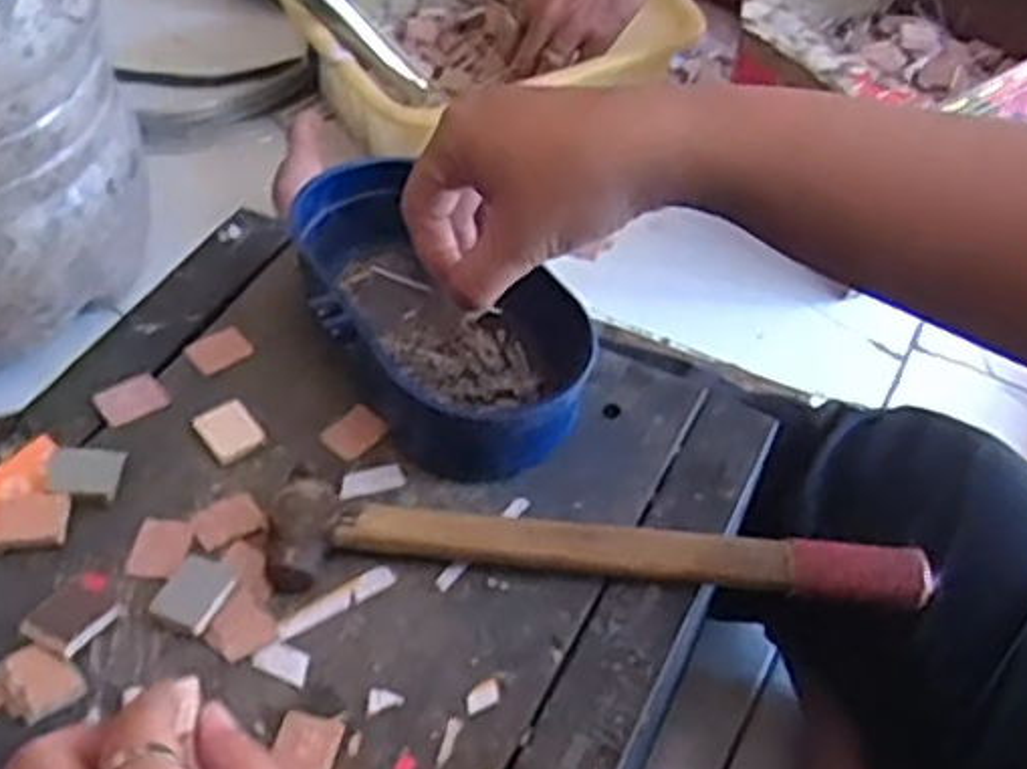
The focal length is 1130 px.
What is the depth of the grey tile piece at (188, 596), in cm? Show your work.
Endpoints: (216, 560), (170, 629)
True span ≈ 2.9 cm
Span in the image = √((216 − 170)² + (629 − 560)²) = 83 px
Distance from the camera = focal length × true span ÷ span in the image = 1130 × 2.9 ÷ 83 = 39.5 cm
